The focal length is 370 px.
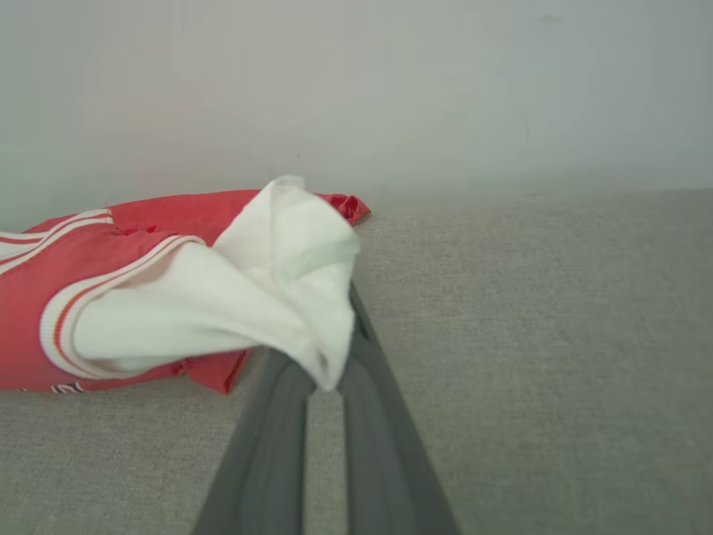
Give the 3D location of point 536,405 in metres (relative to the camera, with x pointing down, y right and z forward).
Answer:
(0.060, 0.079, 0.166)

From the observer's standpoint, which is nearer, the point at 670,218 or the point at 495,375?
the point at 495,375

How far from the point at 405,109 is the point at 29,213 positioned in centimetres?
50.0

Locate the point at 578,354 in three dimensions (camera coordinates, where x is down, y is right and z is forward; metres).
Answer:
(0.041, 0.105, 0.181)

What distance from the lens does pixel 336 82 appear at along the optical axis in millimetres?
332

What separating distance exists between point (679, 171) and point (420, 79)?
0.304m

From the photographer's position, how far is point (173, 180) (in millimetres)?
407

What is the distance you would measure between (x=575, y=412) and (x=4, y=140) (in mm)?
570

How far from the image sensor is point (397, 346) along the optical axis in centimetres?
19.0

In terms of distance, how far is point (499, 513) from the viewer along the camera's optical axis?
141 mm

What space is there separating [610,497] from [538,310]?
0.086 m

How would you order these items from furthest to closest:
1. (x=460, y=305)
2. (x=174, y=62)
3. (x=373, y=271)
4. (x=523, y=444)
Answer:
(x=174, y=62) > (x=373, y=271) > (x=460, y=305) > (x=523, y=444)

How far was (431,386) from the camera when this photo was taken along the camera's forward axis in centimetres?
17.4

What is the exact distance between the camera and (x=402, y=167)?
1.312 ft

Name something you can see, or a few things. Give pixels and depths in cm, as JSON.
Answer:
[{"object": "pale wall", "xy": [368, 88], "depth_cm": 33.7}]

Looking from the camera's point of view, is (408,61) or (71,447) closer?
(71,447)

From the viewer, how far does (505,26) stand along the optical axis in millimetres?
301

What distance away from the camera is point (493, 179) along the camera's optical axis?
41.3 centimetres
